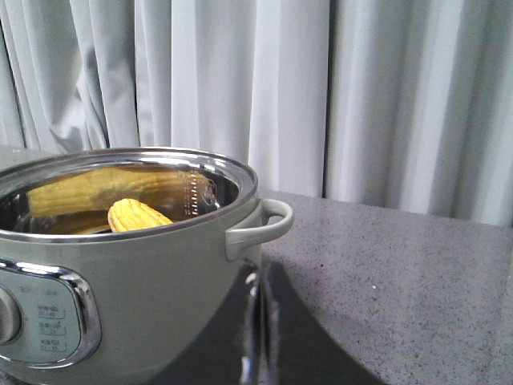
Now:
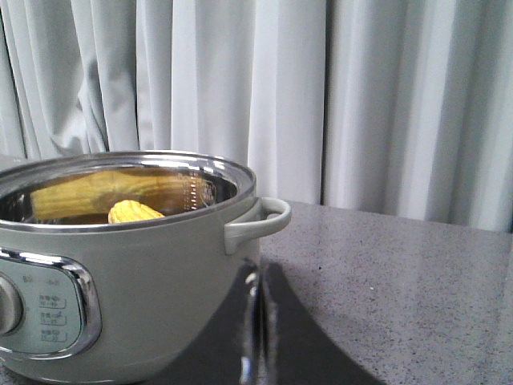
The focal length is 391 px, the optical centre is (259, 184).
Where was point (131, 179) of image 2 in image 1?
[130, 176]
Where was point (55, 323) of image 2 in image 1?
[54, 333]
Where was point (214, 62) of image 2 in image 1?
[214, 51]
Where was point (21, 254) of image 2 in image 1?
[17, 264]
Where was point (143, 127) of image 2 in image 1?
[143, 117]
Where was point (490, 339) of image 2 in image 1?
[493, 341]
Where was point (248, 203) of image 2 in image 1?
[249, 205]
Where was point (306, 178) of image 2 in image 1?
[308, 171]
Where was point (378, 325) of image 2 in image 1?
[381, 326]
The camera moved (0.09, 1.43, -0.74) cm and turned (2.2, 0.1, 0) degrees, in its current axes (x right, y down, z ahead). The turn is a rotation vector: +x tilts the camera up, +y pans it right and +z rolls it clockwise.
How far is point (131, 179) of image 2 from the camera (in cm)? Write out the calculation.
In image 1: (130, 176)
Lens distortion: small
Corrected for the turn = (130, 176) rotated by (-2.2, -0.1, 0) degrees = (129, 191)
Disparity in y = 191 - 179 = 12 px
Pixels from centre = 191 - 184 = 7 px
Depth = (focal length * move down - pixels from centre * move ahead) / disparity = (391 * 1.43 - 7 * (-0.74)) / 12 = (559.13 - (-5.18)) / 12 = 564.31 / 12 = 47.0 cm
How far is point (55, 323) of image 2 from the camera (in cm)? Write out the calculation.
In image 1: (54, 333)
Lens distortion: small
Corrected for the turn = (54, 333) rotated by (-2.2, -0.1, 0) degrees = (50, 351)
Disparity in y = 351 - 323 = 28 px
Pixels from centre = 351 - 184 = 167 px
Depth = (focal length * move down - pixels from centre * move ahead) / disparity = (391 * 1.43 - 167 * (-0.74)) / 28 = (559.13 - (-123.58)) / 28 = 682.71 / 28 = 24.4 cm
